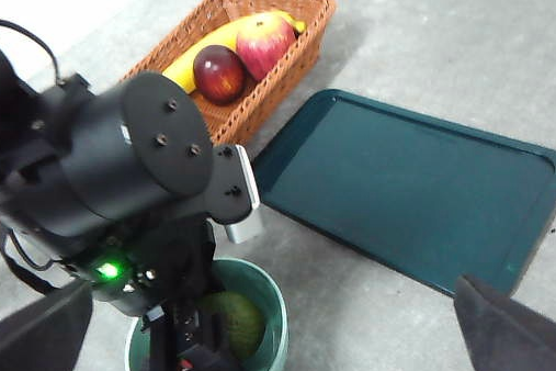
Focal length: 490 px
Of left or right, which half of the picture contains the part of the dark teal tray at [438, 199]? right
Which side edge, left or right, could the dark teal tray at [438, 199] reach with the shorter sideways trip? right
